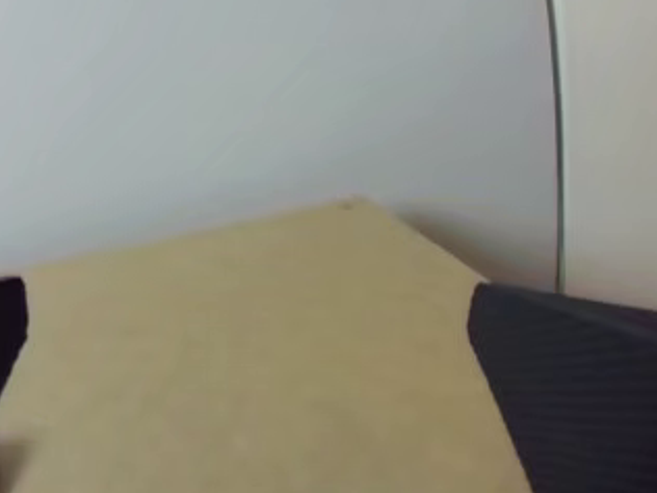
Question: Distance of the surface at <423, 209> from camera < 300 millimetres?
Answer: no

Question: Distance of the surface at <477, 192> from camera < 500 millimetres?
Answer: no

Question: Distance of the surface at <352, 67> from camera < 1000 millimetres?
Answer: yes

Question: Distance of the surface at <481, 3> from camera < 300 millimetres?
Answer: no

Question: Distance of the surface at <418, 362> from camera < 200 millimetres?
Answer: no

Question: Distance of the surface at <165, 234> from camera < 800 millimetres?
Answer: yes

